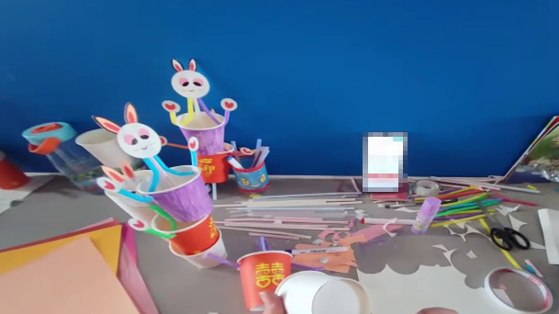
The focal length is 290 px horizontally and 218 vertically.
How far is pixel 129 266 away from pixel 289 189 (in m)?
0.32

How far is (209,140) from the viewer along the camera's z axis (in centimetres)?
49.4

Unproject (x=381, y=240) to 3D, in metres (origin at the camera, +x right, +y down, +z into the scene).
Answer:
(0.173, 0.189, 0.454)

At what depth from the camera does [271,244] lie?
0.47 metres

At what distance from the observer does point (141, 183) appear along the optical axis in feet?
1.22

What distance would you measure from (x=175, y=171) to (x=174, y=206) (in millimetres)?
57

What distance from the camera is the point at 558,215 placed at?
425mm

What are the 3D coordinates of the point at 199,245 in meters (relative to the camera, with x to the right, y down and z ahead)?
(-0.108, 0.163, 0.411)

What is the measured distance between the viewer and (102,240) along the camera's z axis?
54.0 cm

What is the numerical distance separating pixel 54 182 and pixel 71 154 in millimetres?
174

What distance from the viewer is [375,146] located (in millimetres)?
517

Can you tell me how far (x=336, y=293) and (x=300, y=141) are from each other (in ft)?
1.83

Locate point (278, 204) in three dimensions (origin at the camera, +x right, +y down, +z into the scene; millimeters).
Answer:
(-1, 123, 563)

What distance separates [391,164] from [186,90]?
0.37 metres

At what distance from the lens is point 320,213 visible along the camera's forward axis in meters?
0.53

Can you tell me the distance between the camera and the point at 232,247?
48.6 cm

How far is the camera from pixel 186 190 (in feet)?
1.17
